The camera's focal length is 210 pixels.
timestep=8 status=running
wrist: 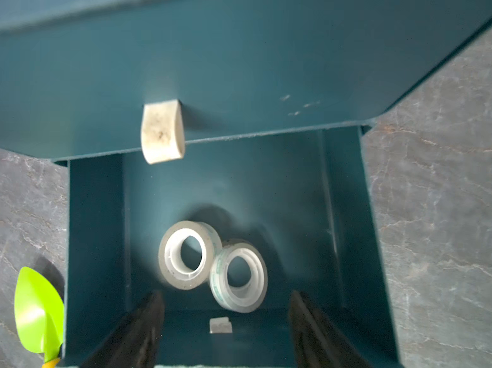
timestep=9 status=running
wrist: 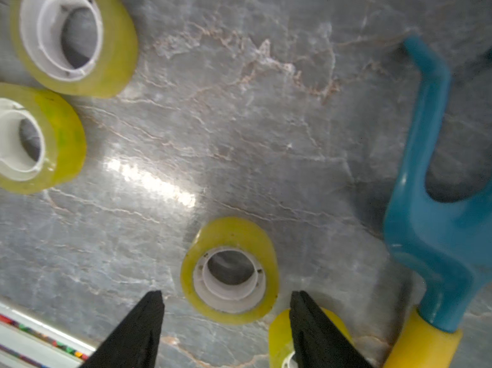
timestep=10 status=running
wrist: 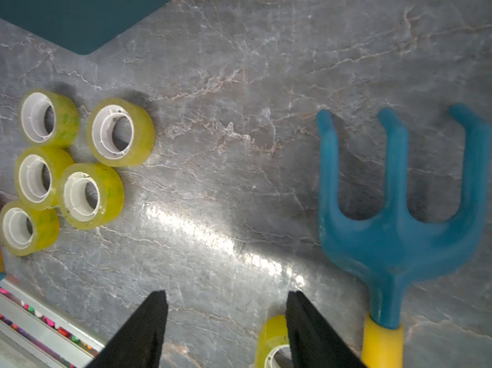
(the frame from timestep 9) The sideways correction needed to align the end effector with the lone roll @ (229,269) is 0.3cm to the right.
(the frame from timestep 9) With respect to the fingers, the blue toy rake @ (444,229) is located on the right.
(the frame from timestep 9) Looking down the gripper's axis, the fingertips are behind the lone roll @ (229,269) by 2.6cm.
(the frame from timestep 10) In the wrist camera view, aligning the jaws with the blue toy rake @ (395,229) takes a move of 8.6cm to the right and 2.1cm up.
